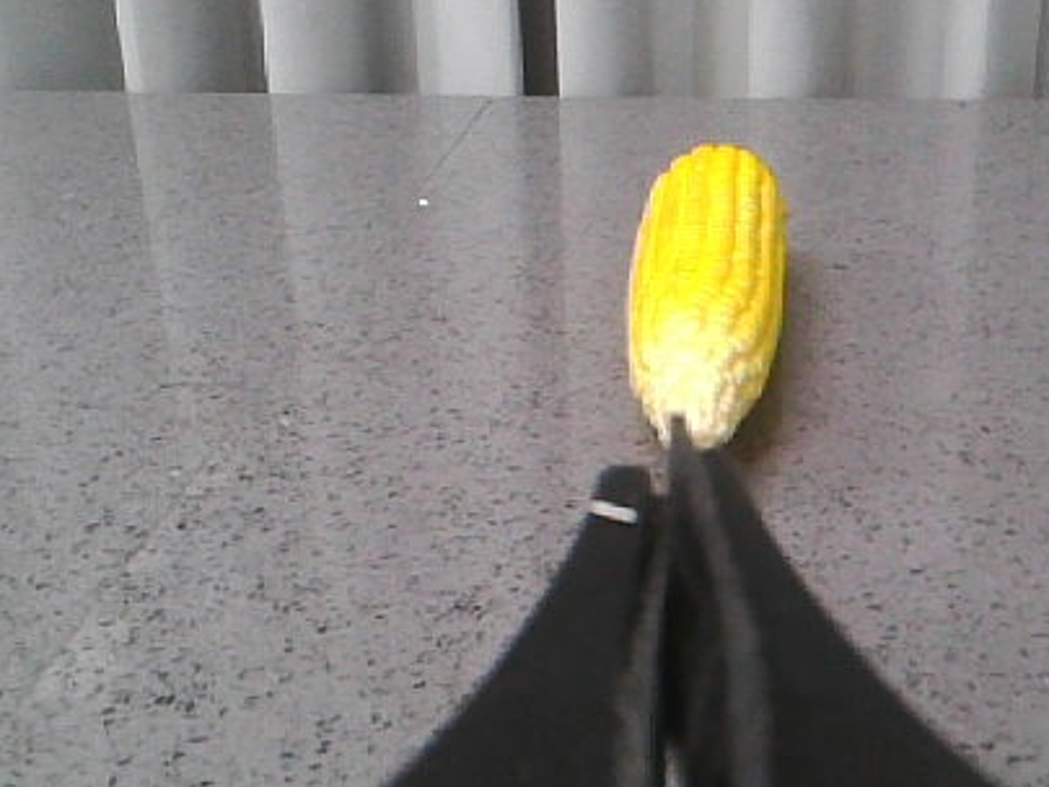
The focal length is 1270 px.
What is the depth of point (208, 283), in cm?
47.5
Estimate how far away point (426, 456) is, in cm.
35.0
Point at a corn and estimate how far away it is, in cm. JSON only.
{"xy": [705, 270], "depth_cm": 36.3}
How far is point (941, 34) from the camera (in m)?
0.734
